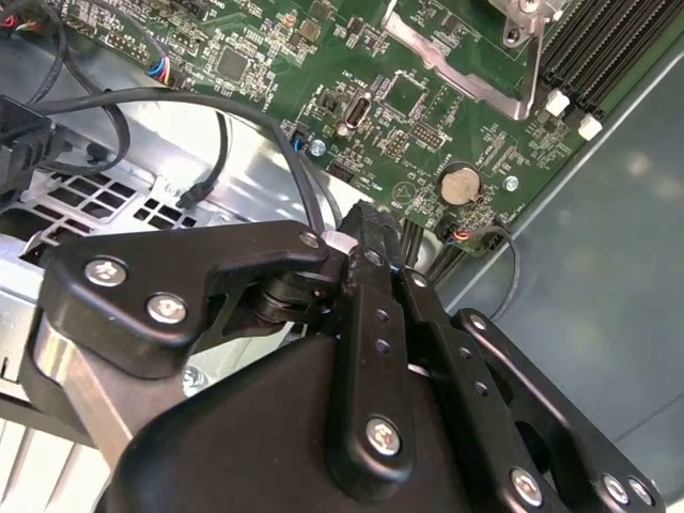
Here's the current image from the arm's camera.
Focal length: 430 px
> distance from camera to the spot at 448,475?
6.9 cm
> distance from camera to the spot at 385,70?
19.1 cm
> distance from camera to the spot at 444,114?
20.1 cm
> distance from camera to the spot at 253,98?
19.7 cm
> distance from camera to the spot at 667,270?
14.3 cm
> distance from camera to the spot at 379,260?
12.6 cm
